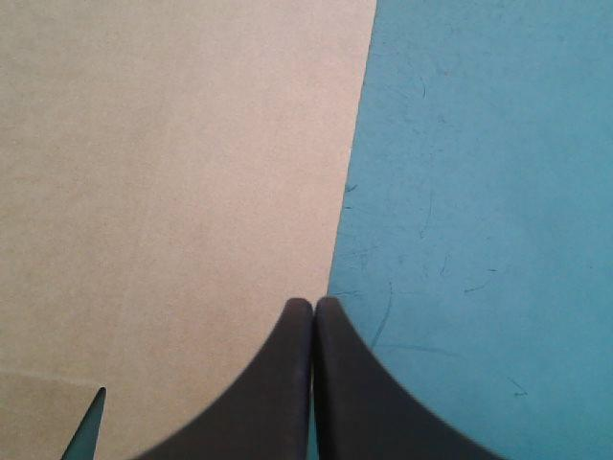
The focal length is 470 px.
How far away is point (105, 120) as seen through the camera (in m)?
0.254

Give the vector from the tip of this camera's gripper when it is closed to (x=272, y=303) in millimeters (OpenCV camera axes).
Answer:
(-18, 17, 120)

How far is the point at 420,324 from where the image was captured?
24.7cm

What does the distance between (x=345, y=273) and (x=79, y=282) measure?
0.439 ft

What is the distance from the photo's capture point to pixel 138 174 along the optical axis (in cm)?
25.0

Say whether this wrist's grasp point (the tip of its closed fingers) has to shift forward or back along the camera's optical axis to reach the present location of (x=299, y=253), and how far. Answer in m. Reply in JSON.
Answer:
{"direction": "forward", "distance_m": 0.126}

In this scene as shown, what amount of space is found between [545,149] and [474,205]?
2.16 inches

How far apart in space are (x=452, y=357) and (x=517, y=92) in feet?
0.512

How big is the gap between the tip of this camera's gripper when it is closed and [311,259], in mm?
126

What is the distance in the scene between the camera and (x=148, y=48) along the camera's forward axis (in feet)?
0.866

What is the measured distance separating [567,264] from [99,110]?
26.6cm

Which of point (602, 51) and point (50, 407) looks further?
point (602, 51)

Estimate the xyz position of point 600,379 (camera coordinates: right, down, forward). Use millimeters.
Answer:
(153, 89, 248)

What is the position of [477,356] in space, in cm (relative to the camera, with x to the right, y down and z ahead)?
(8.9, 7.7, 24.6)

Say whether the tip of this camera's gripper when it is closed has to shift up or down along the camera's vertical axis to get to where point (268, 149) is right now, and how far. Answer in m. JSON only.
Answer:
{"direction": "up", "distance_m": 0.064}

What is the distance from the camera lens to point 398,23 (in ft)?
0.921

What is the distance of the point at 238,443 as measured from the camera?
0.062 metres

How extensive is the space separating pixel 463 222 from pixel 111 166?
0.191m

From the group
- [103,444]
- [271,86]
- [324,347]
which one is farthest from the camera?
[271,86]

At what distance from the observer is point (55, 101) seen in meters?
0.254

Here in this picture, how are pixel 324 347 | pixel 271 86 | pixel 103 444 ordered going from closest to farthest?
pixel 324 347, pixel 103 444, pixel 271 86

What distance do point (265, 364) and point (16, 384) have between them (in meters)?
0.197

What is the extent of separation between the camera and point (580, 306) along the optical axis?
0.839ft

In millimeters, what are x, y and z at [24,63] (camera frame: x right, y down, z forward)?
(-151, -77, 256)

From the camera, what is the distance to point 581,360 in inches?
9.83
